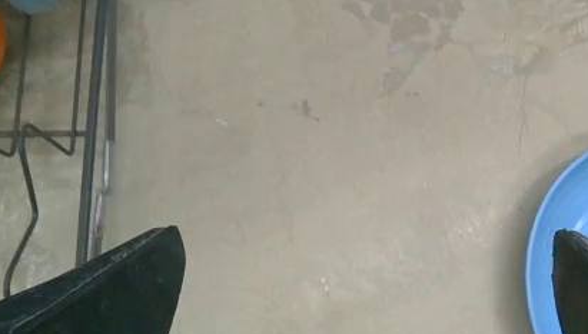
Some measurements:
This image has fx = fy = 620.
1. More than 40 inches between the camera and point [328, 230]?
no
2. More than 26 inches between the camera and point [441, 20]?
no
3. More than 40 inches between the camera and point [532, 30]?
no
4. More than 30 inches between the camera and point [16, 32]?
no
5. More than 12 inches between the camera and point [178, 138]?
yes
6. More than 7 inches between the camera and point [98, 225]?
yes
